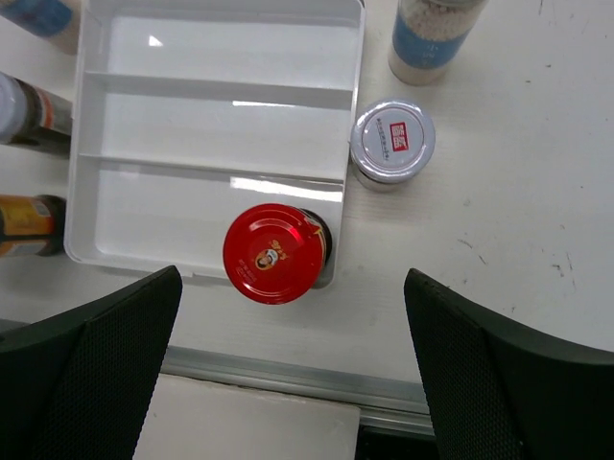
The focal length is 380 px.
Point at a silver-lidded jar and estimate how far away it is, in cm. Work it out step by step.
Pixel: (393, 134)
Endpoints: (351, 146), (434, 146)
Size in the image = 434 - 351 = 83 px
Real size ~ 5.9 cm
Depth = focal length * real size / size in the image = 380 * 5.9 / 83 = 27.0 cm
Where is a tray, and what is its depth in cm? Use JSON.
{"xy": [216, 104], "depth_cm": 38.0}
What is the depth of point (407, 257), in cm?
36.5
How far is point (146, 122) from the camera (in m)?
0.39
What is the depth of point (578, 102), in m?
0.34
